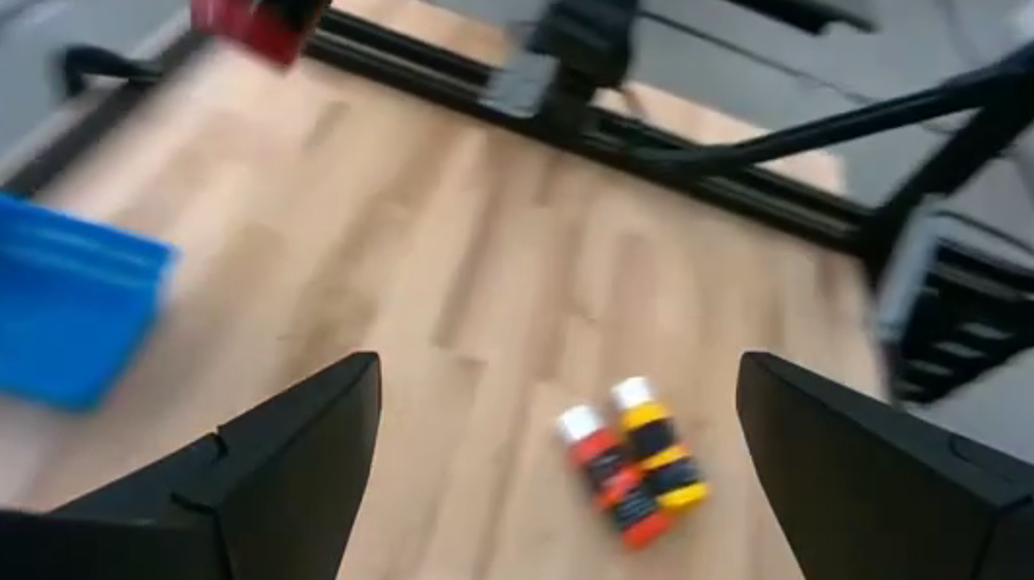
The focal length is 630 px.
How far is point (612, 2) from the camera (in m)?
0.57
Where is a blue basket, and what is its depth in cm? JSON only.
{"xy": [20, 289], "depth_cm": 42.4}
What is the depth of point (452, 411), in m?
0.45
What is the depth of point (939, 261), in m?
0.69
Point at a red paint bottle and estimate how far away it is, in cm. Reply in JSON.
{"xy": [626, 503], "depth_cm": 41.5}
